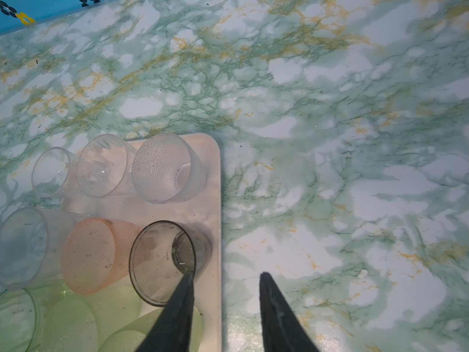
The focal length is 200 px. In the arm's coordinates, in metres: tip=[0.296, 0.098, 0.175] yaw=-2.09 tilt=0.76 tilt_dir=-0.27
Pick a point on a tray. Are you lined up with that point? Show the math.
Tray: pixel (198, 211)
Going straight down, the gripper lands at: (252, 248)
Gap right in the picture ≈ -0.071 m
Gap up in the picture ≈ 0.044 m
Picture right, in the arm's axes = (cos(yaw), sin(yaw)) = (cos(-2.09), sin(-2.09)) = (-0.496, -0.868)
Picture up, in the arm's axes = (-sin(yaw), cos(yaw)) = (0.868, -0.496)
Move = gap right × picture right + gap up × picture up = -0.071 × (-0.496, -0.868) + 0.044 × (0.868, -0.496) = (0.073, 0.040) m
Goal = tip + move = (0.296, 0.098) + (0.073, 0.040) = (0.369, 0.138) m
Length of the move = √(0.073² + 0.040²) = 0.083 m
Lined up (within 0.02 m)? 0.083 ≥ 0.02, so no
